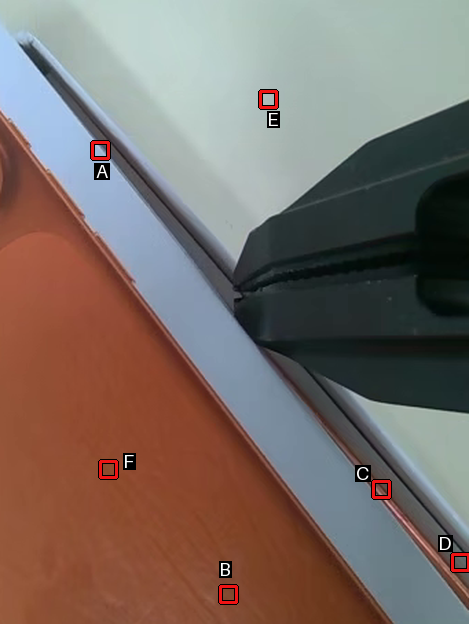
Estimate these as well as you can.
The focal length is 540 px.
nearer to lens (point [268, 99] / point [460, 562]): Point [460, 562].
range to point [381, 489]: 9.9 centimeters.
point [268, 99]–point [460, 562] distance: 11.0 centimeters.
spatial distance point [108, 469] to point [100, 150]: 5.4 centimeters.
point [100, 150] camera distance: 9.4 centimeters.
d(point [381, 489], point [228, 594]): 3.4 centimeters.
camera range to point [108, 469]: 8.9 centimeters.
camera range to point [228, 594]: 8.4 centimeters.
